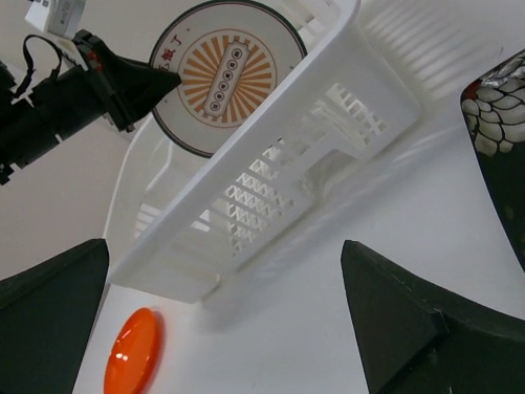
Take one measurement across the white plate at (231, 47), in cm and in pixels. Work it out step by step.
Real size ≈ 18.6 cm
Edges: (159, 124), (267, 8)
Size in pixels = √((267 - 159)² + (124 - 8)²) = 158 px
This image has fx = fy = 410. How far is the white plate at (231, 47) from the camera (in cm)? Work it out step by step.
Depth = focal length · real size / size in pixels = 410 · 18.6 / 158 = 48.3 cm
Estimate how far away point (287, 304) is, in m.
0.425
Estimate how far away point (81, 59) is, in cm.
39.8
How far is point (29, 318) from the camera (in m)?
0.096
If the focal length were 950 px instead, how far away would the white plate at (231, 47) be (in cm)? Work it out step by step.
Depth = focal length · real size / size in pixels = 950 · 18.6 / 158 = 111.8 cm
